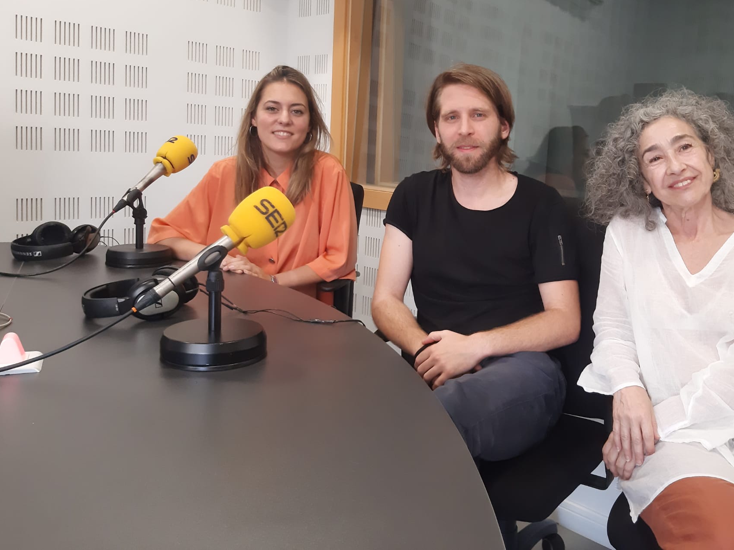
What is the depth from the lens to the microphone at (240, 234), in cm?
100.9
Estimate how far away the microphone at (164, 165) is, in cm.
167.7
